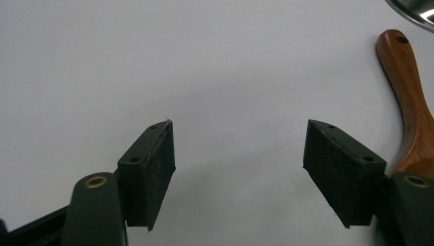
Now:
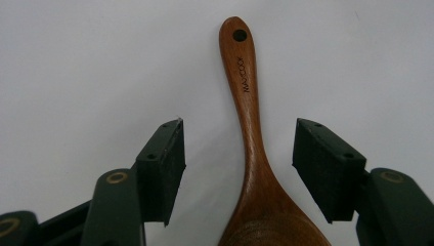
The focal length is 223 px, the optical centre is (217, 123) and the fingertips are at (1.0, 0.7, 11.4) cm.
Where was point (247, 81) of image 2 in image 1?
[411, 66]
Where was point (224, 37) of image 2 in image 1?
[388, 38]
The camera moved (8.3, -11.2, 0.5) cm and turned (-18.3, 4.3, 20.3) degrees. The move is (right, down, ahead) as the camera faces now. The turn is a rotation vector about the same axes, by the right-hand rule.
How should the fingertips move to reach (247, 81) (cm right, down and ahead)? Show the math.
In image 1: (411, 66)
Lens distortion: small
Corrected for the turn = (411, 66) rotated by (18.3, -4.3, -20.3) degrees = (370, -87)
Disparity in y = -87 − 81 = -168 px
Pixels from centre = -87 − 123 = -210 px
Depth = (focal length × move down − pixels from centre × move ahead) / disparity = (223 × (-11.2) − (-210) × 0.5) / (-168) = (-2497.6 − (-105)) / (-168) = -2392.6 / (-168) = 14.2 cm
Right of the camera = (x − centre x) × depth / focal length = (247 − 217) × 14.2 / 223 = 1.9 cm
Down from the camera = (y − centre y) × depth / focal length = (81 − 123) × 14.2 / 223 = -2.7 cm
From the fingertips = (right, down, depth) − fingertips = (1.9, -2.7, 14.2) − (1.0, 0.7, 11.4) = (0.9, -3.4, 2.8) cm
Is that point where the fingertips would close? no
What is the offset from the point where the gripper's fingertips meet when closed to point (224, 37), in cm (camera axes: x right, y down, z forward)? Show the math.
In image 1: (388, 38)
Lens distortion: small
Corrected for the turn = (388, 38) rotated by (18.3, -4.3, -20.3) degrees = (341, -117)
Disparity in y = -117 − 37 = -154 px
Pixels from centre = -117 − 123 = -240 px
Depth = (focal length × move down − pixels from centre × move ahead) / disparity = (223 × (-11.2) − (-240) × 0.5) / (-154) = (-2497.6 − (-120)) / (-154) = -2377.6 / (-154) = 15.4 cm
Right of the camera = (x − centre x) × depth / focal length = (224 − 217) × 15.4 / 223 = 0.5 cm
Down from the camera = (y − centre y) × depth / focal length = (37 − 123) × 15.4 / 223 = -5.9 cm
From the fingertips = (right, down, depth) − fingertips = (0.5, -5.9, 15.4) − (1.0, 0.7, 11.4) = (-0.5, -6.6, 4.0) cm
Is that point where the fingertips would close? no
